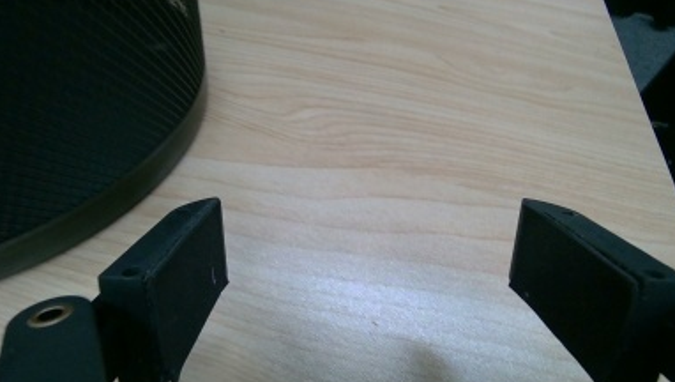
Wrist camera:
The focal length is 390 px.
Query: What's the range from the camera to the spot at [651, 365], in cm? Round it.
Result: 6 cm
Query: What's the range from the camera to the spot at [419, 101], in cm? Round it.
Result: 20 cm
Query: What's the range from the camera to the spot at [612, 168], in cm? Round it.
Result: 18 cm
Query: What's the range from the camera to the spot at [582, 343], in cm? Round it.
Result: 7 cm
Query: What's the range from the camera to the spot at [672, 48], in cm? Round it.
Result: 154 cm
Query: What's the range from the camera to the spot at [490, 209], in cm? Round it.
Result: 16 cm
